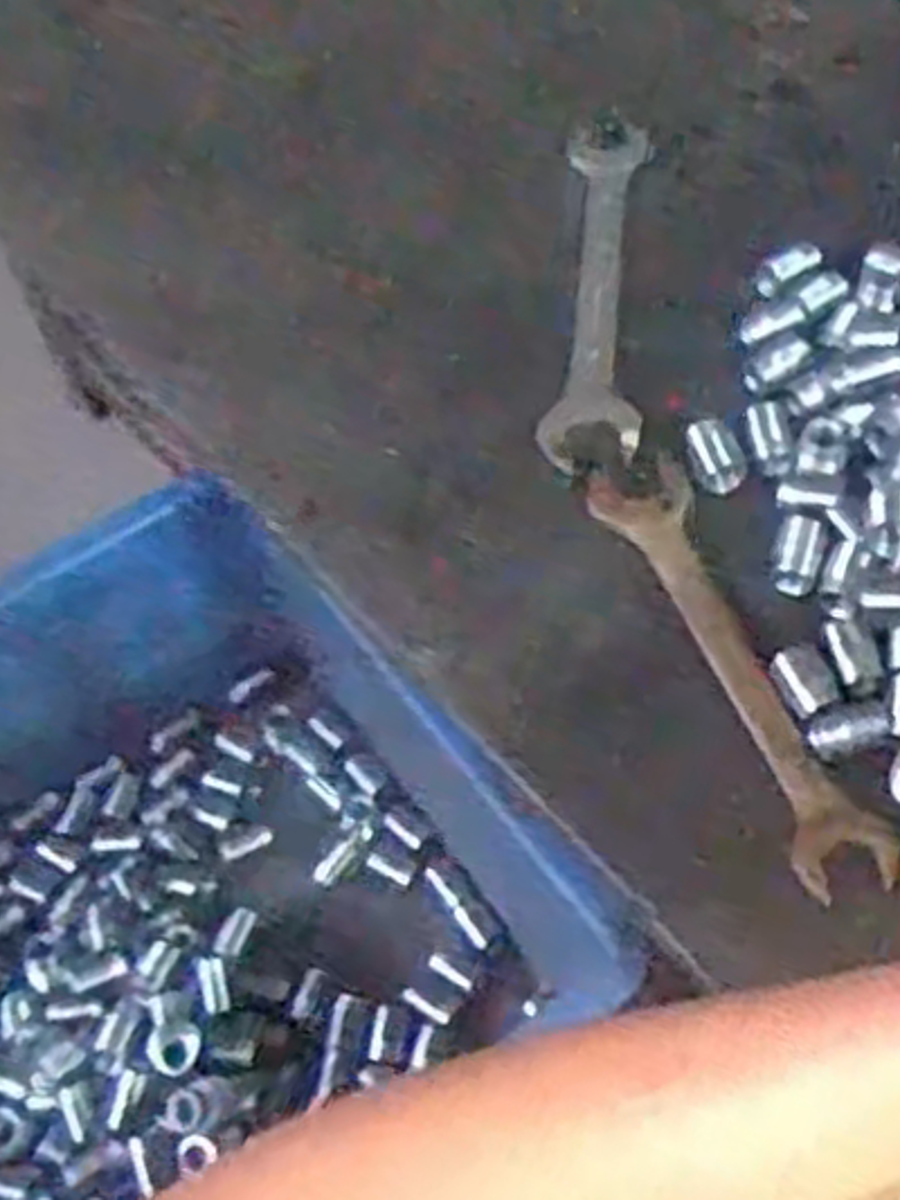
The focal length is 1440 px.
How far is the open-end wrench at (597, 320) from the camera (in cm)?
56.8
